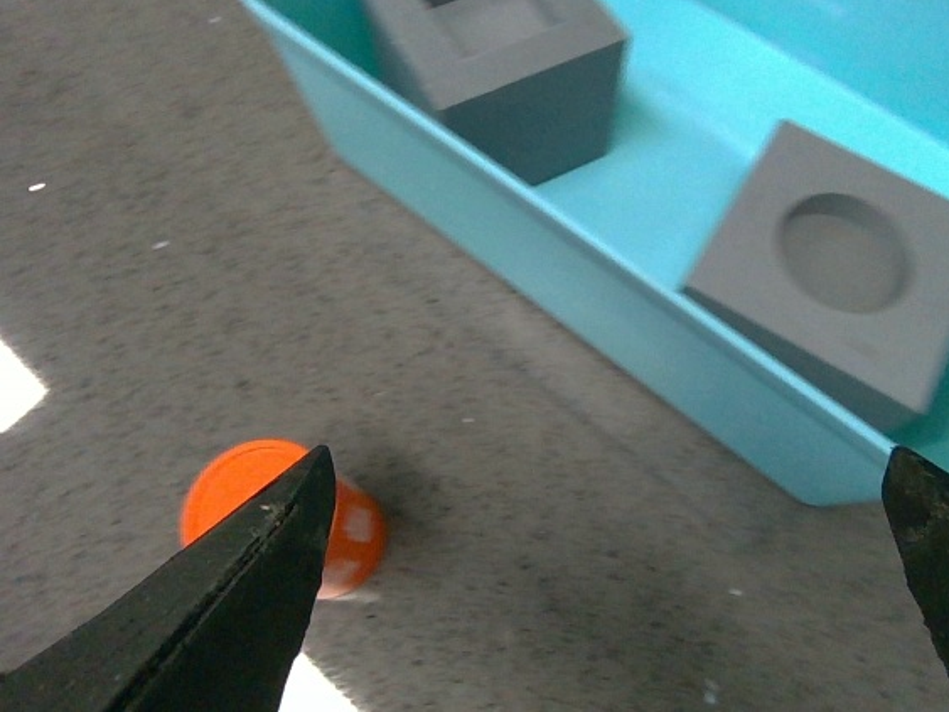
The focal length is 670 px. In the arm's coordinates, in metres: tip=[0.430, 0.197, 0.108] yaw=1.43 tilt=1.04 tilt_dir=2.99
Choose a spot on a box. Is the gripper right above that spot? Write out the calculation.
Box: pixel (769, 12)
Spot straight below the gripper: (547, 606)
Gap right in the image: about 0.124 m
Gap up in the image: about 0.307 m
Image right, in the arm's axes = (cos(yaw), sin(yaw)) = (cos(1.43), sin(1.43)) = (0.140, 0.990)
Image up, in the arm's axes = (-sin(yaw), cos(yaw)) = (-0.990, 0.140)
Move = gap right * image right + gap up * image up = 0.124 * (0.140, 0.990) + 0.307 * (-0.990, 0.140) = (-0.287, 0.166) m
New position = tip + move = (0.430, 0.197) + (-0.287, 0.166) = (0.143, 0.363) m
Length of the move = sqrt((-0.287)^2 + 0.166^2) = 0.332 m
Lined up (within 0.02 m)? 0.332 >= 0.02, so no
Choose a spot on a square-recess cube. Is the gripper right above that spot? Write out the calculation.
Square-recess cube: pixel (496, 41)
Spot straight below the gripper: (547, 606)
Gap right in the image: about -0.026 m
Gap up in the image: about 0.222 m
Image right, in the arm's axes = (cos(yaw), sin(yaw)) = (cos(1.43), sin(1.43)) = (0.140, 0.990)
Image up, in the arm's axes = (-sin(yaw), cos(yaw)) = (-0.990, 0.140)
Move = gap right * image right + gap up * image up = -0.026 * (0.140, 0.990) + 0.222 * (-0.990, 0.140) = (-0.223, 0.005) m
New position = tip + move = (0.430, 0.197) + (-0.223, 0.005) = (0.207, 0.202) m
Length of the move = sqrt((-0.223)^2 + 0.005^2) = 0.223 m
Lined up (within 0.02 m)? 0.223 >= 0.02, so no
